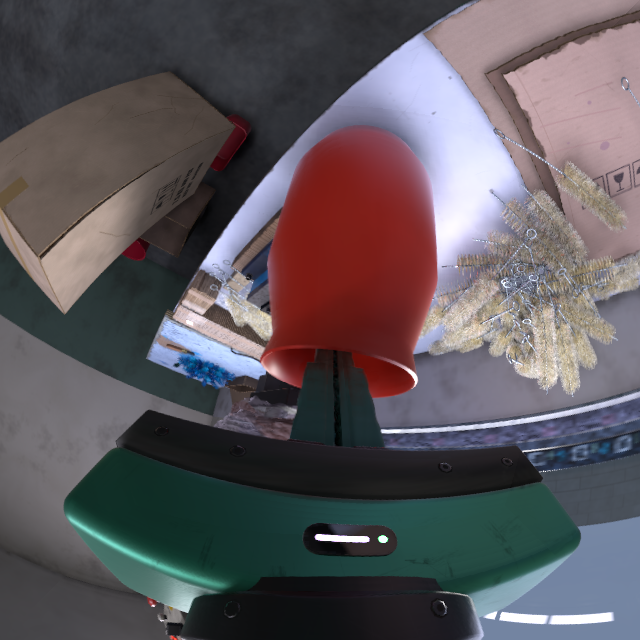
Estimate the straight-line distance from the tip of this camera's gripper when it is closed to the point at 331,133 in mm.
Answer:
229

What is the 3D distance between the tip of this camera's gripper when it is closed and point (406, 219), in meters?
0.113

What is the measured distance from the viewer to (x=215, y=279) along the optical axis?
555mm

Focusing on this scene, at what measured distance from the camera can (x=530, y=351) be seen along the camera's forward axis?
1.222 feet

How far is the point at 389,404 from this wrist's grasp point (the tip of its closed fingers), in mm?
613

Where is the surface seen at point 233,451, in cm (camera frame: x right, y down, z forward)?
(-2.3, 3.5, 6.5)

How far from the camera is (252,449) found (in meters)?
0.067

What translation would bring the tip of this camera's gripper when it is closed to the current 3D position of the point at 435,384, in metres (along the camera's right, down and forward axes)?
(0.292, 0.141, 0.451)

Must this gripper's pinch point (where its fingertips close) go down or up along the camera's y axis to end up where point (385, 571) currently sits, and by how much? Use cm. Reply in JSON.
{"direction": "down", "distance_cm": 1.9}

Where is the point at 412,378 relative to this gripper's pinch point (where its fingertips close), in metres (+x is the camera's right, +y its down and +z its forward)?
(0.051, 0.010, -0.038)

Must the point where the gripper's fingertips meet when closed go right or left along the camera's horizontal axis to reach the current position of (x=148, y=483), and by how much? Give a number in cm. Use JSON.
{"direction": "left", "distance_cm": 4.9}

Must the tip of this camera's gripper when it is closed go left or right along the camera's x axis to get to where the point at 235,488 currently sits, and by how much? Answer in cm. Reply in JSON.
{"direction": "left", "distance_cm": 2.9}

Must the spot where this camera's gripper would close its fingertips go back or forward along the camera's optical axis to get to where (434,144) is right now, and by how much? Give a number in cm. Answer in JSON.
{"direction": "forward", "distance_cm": 3.6}

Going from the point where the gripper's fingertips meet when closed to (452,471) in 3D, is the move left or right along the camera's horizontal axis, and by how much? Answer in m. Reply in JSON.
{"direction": "right", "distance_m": 0.028}

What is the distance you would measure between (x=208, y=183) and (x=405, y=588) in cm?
148.2

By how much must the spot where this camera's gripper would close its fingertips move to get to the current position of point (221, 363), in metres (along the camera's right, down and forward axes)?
(-0.415, 0.152, 0.862)

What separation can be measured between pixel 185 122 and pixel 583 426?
1.367m

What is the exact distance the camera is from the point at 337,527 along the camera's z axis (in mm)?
45

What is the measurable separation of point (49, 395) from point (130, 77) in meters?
1.879

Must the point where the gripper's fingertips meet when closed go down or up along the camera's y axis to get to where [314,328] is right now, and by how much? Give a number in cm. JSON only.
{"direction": "up", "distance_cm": 2.3}
